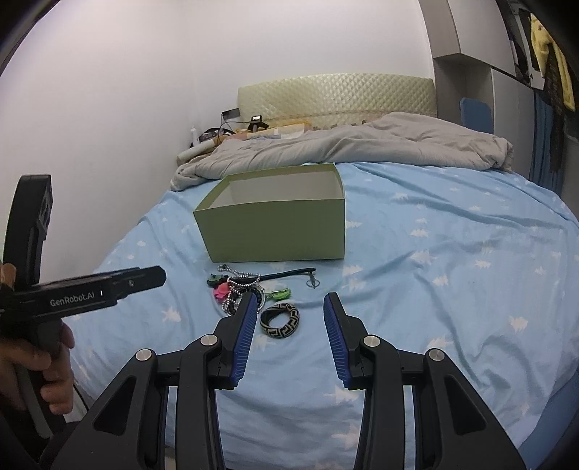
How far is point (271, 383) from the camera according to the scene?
194 mm

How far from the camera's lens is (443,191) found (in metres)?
0.497

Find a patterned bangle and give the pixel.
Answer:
(280, 320)

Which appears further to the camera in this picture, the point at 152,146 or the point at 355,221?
the point at 152,146

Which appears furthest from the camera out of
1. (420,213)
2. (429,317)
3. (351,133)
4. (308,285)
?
(351,133)

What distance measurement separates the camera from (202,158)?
900 millimetres

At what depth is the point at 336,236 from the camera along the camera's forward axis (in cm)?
32.9

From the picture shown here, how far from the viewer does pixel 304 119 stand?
5.365ft

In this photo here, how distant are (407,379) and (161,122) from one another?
1.775m

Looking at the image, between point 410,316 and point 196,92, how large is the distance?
7.383 ft

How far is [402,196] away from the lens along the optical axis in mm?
476

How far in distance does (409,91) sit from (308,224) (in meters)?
1.876

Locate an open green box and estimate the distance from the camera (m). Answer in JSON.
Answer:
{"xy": [279, 231], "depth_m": 0.338}

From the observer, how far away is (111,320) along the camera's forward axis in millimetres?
283

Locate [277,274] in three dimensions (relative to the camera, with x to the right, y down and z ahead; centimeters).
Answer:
(-1.5, 5.2, 34.0)

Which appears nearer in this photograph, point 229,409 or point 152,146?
point 229,409

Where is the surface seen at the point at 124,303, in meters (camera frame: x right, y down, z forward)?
(-0.301, 0.115, 0.318)

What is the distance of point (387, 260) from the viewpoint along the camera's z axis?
1.064 feet

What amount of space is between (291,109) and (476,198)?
5.183 ft
